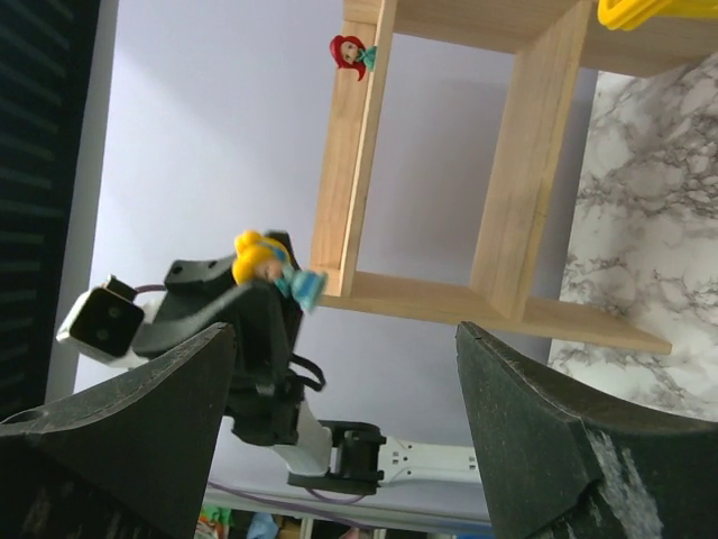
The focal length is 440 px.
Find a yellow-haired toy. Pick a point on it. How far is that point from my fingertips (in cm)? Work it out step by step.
Where the fingertips would meet: at (343, 330), depth ~ 14.9 cm
Yellow-haired toy: at (263, 257), depth ~ 23.6 cm
Ahead = object depth - fingertip depth = 23.6 - 14.9 = 8.7 cm
Right of the fingertips ~ -4.7 cm
Down from the fingertips ~ -2.7 cm
Distance = sqrt(ahead**2 + right**2 + down**2) = sqrt(8.7**2 + (-4.7)**2 + (-2.7)**2) = 10.3 cm
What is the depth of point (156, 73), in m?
0.825
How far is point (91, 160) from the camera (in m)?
2.509
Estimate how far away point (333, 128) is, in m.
0.677
